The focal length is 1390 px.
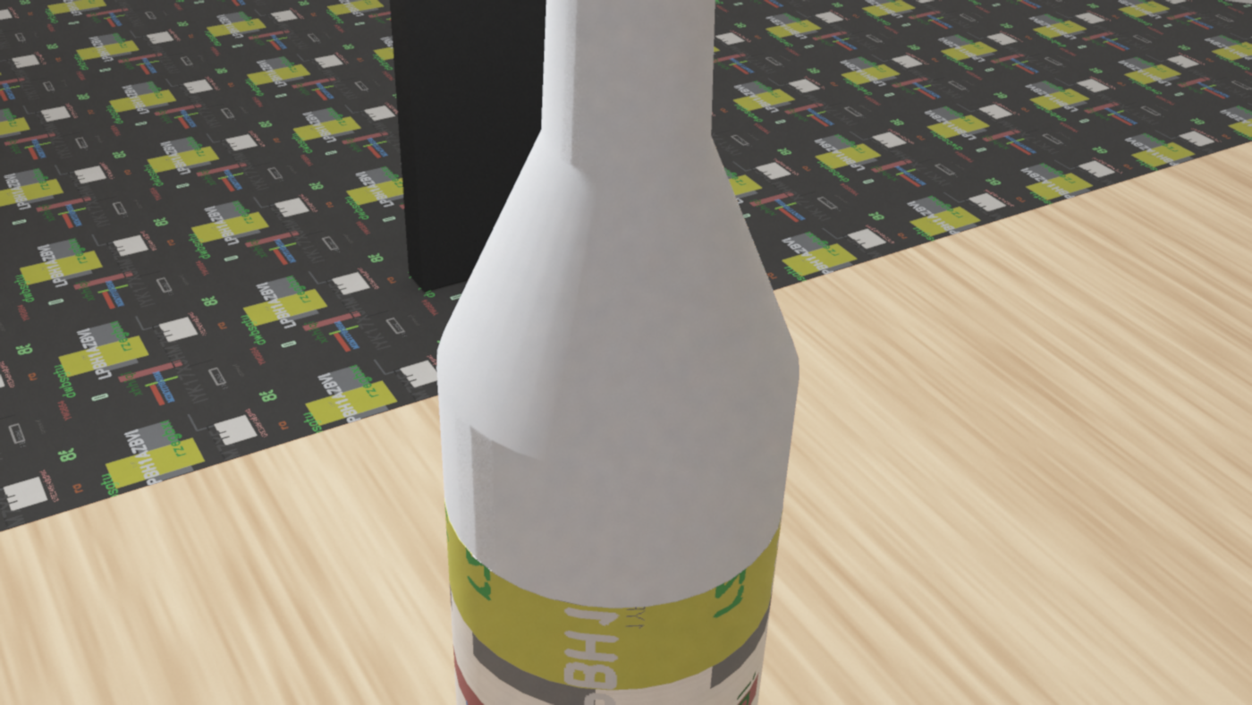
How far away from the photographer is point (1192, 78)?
2.49 metres

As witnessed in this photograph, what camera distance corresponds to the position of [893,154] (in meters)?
2.21

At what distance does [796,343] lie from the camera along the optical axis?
0.62 meters

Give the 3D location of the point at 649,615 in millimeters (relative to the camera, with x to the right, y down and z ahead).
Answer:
(5, 54, 284)

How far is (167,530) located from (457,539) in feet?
0.83

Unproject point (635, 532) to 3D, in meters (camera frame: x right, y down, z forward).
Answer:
(0.002, 0.035, 0.270)

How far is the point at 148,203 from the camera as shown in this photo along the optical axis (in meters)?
2.01

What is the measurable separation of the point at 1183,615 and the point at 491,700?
0.953 ft

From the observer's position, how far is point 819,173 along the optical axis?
2.15 m

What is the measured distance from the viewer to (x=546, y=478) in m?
0.27

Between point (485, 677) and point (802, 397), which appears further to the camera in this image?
point (802, 397)

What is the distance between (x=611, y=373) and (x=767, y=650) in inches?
9.56

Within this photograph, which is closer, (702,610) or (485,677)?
(702,610)

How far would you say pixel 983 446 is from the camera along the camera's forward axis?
0.57m

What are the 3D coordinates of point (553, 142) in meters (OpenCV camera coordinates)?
(-0.013, -0.038, 0.254)

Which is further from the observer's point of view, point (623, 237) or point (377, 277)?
point (377, 277)

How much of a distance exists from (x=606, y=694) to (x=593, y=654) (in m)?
0.01

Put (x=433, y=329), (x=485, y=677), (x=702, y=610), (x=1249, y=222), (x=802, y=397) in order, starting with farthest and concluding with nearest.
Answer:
1. (x=433, y=329)
2. (x=1249, y=222)
3. (x=802, y=397)
4. (x=485, y=677)
5. (x=702, y=610)

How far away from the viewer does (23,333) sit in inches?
68.39

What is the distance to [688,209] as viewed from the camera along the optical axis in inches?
10.01

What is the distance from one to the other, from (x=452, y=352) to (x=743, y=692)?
108 millimetres

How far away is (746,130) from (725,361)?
204.0cm

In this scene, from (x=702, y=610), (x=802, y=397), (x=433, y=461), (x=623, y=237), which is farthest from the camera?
(x=802, y=397)
